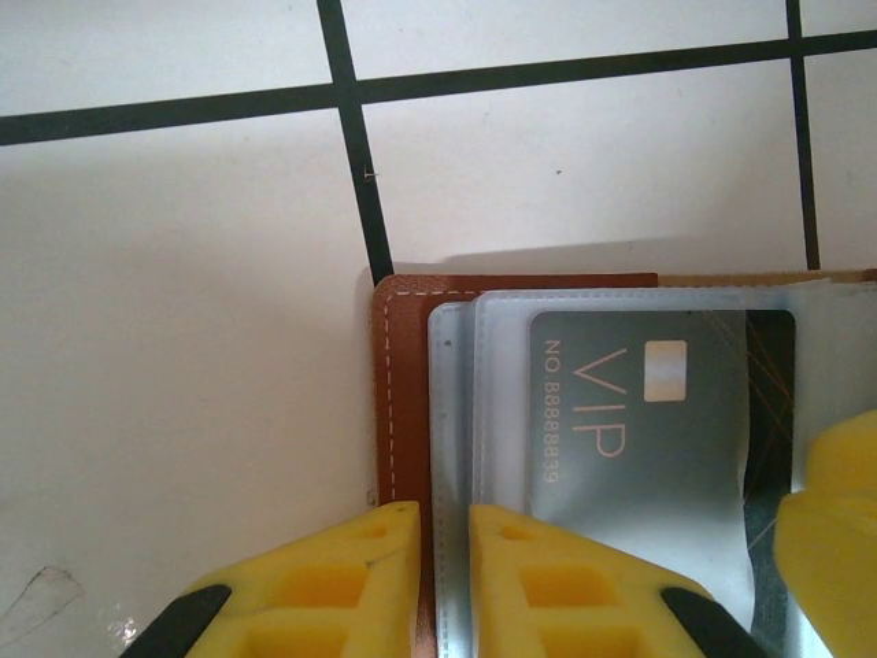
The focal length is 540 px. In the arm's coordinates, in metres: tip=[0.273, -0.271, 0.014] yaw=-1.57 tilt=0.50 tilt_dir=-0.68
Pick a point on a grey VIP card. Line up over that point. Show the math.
Grey VIP card: at (631, 427)
Spot straight below the gripper: (444, 529)
Error right in the image ≈ 0.032 m
Error up in the image ≈ 0.017 m
Image right, in the arm's axes = (cos(yaw), sin(yaw)) = (cos(-1.57), sin(-1.57)) = (0.001, -1.000)
Image up, in the arm's axes = (-sin(yaw), cos(yaw)) = (1.000, 0.001)
Move = error right * image right + error up * image up = 0.032 * (0.001, -1.000) + 0.017 * (1.000, 0.001) = (0.017, -0.032) m
Goal = tip + move = (0.273, -0.271) + (0.017, -0.032) = (0.290, -0.303) m
Length of the move = sqrt(0.017^2 + (-0.032)^2) = 0.036 m
Lined up before moving (within 0.02 m)? 0.036 >= 0.02, so no
